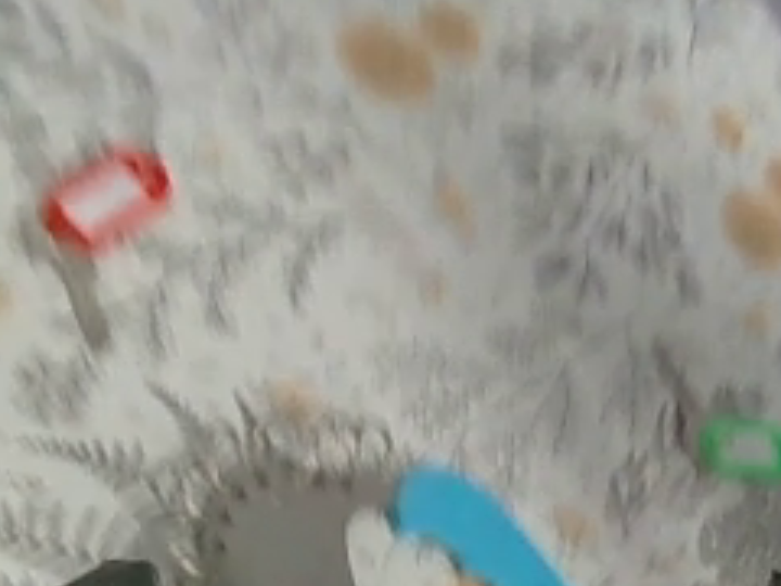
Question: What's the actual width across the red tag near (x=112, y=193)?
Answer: The estimated width of the red tag near (x=112, y=193) is 2.7 cm.

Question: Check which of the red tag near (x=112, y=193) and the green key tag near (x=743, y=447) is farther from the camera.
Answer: Seen from the camera, of the red tag near (x=112, y=193) and the green key tag near (x=743, y=447) the further one is the green key tag.

